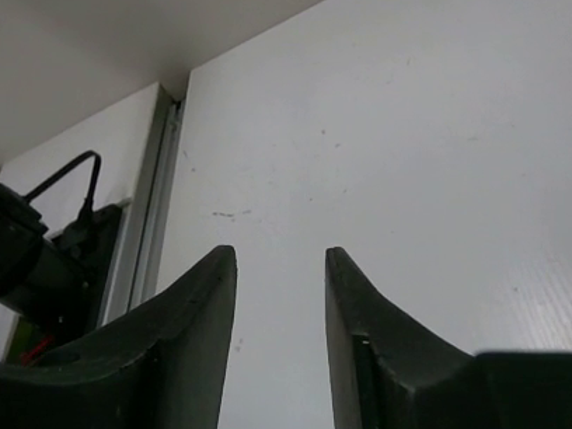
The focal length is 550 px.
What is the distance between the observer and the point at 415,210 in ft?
1.186

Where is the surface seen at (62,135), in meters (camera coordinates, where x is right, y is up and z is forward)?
(-0.292, 0.104, 0.719)

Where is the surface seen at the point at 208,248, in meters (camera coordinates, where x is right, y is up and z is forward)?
(-0.062, -0.027, 0.446)

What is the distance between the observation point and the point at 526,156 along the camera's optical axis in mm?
341

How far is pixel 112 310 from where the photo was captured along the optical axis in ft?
1.530

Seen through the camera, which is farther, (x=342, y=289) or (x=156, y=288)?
(x=156, y=288)

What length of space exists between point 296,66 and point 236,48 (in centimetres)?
12.2

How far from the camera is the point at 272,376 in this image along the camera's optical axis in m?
0.343

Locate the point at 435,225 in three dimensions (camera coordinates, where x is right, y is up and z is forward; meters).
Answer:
(0.094, -0.006, 0.346)

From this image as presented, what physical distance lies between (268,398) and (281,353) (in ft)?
0.093

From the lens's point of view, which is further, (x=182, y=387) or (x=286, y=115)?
(x=286, y=115)

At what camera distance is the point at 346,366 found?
0.077 metres

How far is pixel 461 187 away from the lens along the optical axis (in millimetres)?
353

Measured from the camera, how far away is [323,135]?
0.456 metres

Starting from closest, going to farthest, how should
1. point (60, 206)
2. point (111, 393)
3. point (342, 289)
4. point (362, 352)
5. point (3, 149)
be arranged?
point (111, 393) < point (362, 352) < point (342, 289) < point (60, 206) < point (3, 149)

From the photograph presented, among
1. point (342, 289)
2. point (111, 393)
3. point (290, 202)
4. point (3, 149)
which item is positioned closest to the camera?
point (111, 393)

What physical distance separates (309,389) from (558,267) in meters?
0.155

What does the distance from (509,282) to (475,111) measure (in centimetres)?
14.1

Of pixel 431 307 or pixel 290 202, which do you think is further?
pixel 290 202

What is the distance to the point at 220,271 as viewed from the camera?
0.122m

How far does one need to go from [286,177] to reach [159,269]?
13.0 cm

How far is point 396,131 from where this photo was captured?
1.364ft

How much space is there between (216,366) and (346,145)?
340mm
